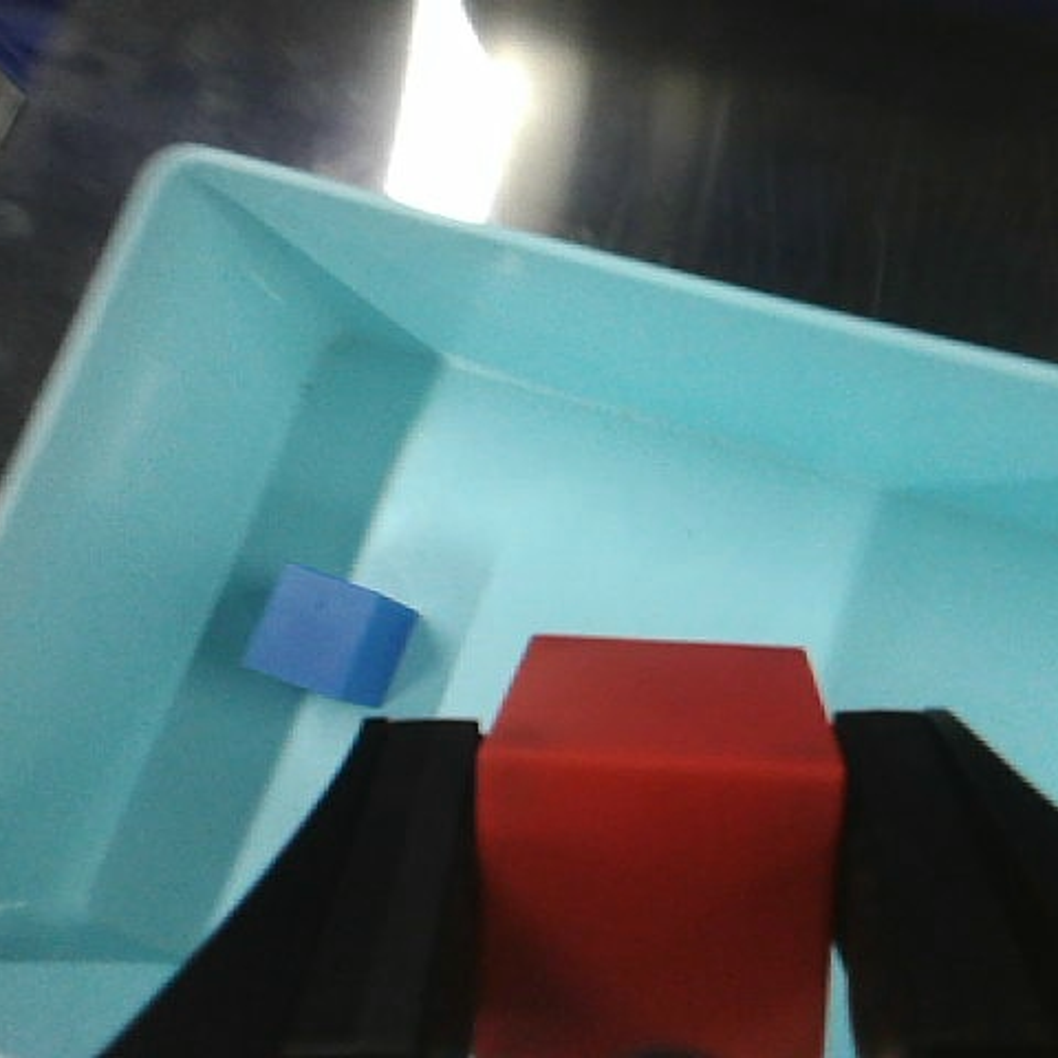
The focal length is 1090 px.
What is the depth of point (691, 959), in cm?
10.8
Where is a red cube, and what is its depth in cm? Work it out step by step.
Pixel: (660, 781)
Edges: (479, 847), (836, 847)
Size in the image = 836 - 479 = 357 px
Actual size ≈ 3.4 cm
Depth = focal length * actual size / size in the image = 1090 * 3.4 / 357 = 10.4 cm
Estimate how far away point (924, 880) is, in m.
0.089
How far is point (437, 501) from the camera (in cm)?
37.1
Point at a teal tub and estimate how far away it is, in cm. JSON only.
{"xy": [527, 435], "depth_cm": 37.4}
